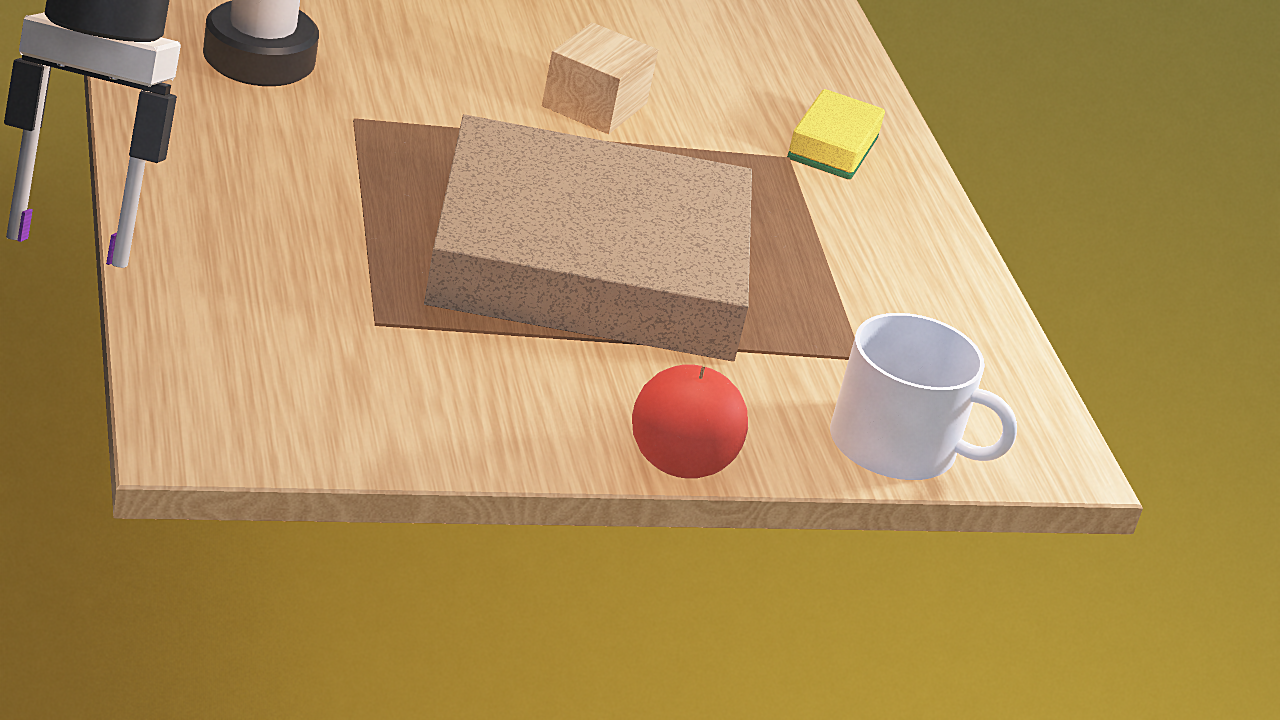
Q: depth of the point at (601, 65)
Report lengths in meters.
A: 2.09
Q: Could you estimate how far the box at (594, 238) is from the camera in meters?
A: 1.87
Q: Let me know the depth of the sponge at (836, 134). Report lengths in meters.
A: 2.12
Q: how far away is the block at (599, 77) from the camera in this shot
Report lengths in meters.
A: 2.09
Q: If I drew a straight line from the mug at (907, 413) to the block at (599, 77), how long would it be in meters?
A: 0.47
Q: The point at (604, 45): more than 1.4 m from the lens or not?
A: yes
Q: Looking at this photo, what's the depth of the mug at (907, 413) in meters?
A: 1.76
